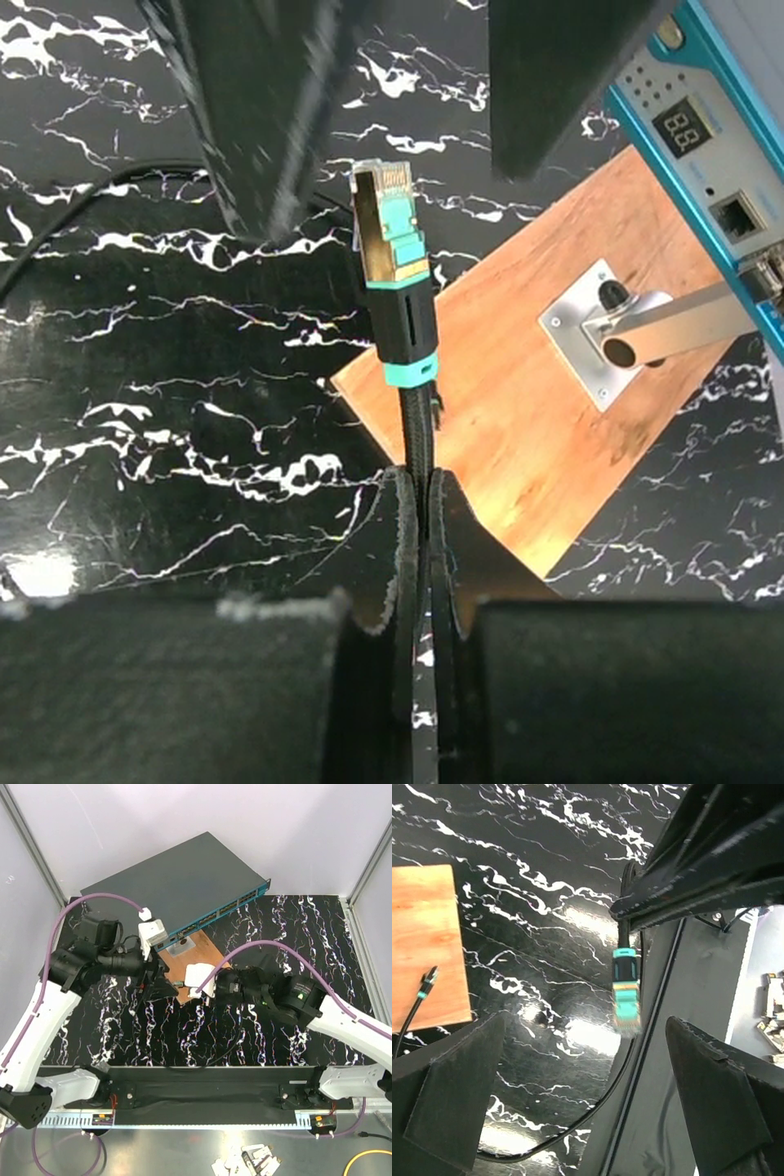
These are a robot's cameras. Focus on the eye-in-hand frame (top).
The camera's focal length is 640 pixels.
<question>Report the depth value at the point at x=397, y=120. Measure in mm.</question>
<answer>about 509 mm</answer>
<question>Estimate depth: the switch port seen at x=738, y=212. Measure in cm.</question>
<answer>about 21.0 cm</answer>
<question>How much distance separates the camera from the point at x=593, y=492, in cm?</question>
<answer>about 52.1 cm</answer>
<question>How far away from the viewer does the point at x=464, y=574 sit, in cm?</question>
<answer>about 8.8 cm</answer>
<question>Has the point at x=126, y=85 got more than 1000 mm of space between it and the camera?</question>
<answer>no</answer>
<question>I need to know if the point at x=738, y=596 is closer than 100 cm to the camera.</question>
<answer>yes</answer>
